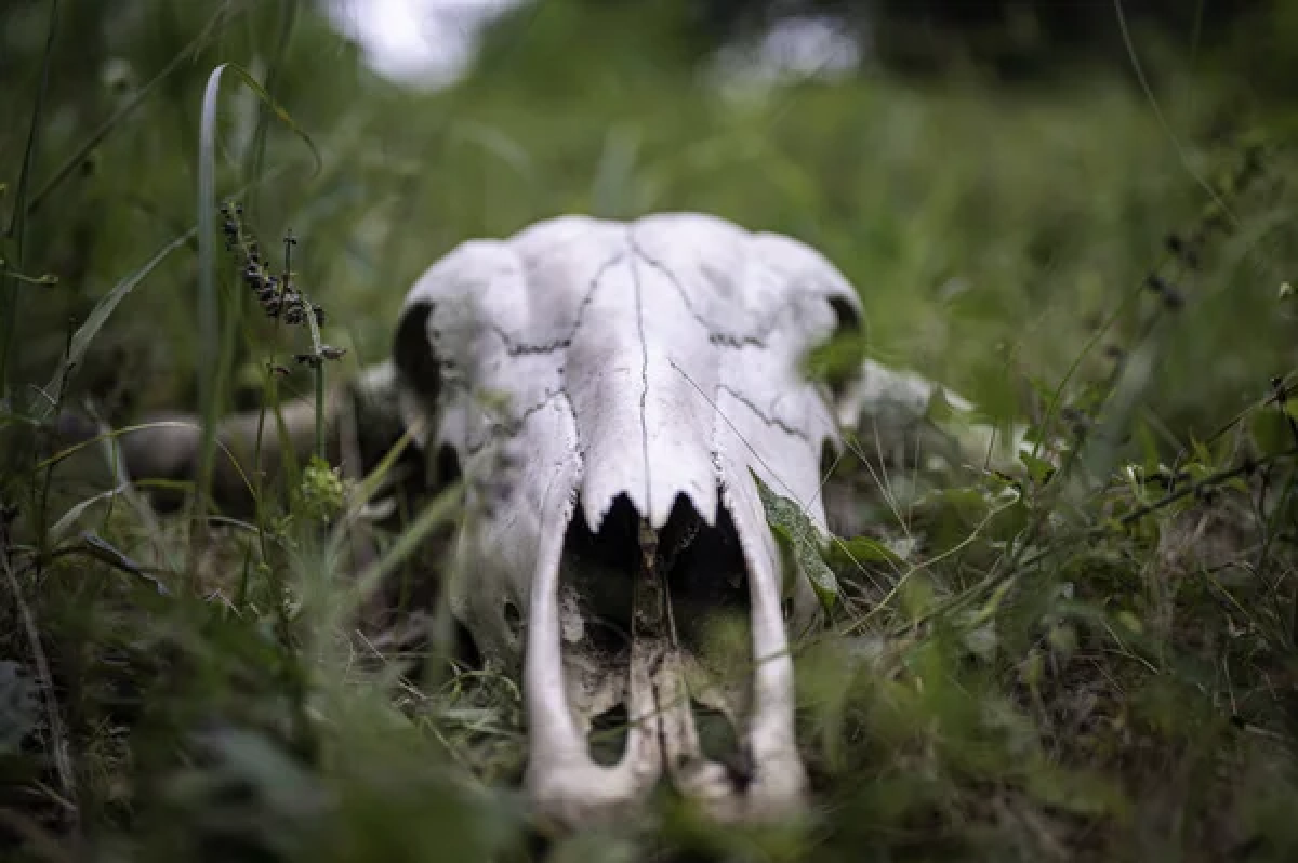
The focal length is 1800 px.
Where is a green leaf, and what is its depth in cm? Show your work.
Position in the image: (102, 319)
Edges: (40, 414), (189, 230)
Size in the image = √((189 − 40)² + (414 − 230)²) = 237 px
Physical size ≈ 11.0 cm
Distance = focal length × physical size ÷ size in the image = 1800 × 11.0 ÷ 237 = 83.5 cm
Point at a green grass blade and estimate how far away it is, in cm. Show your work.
Position in the image: (210, 254)
Edges: (197, 513), (236, 68)
Size in the image = √((236 − 197)² + (513 − 68)²) = 447 px
Physical size ≈ 17.5 cm
Distance = focal length × physical size ÷ size in the image = 1800 × 17.5 ÷ 447 = 70.5 cm
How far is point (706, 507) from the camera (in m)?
0.761
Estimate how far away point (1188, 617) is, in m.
0.844
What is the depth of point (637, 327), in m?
0.887
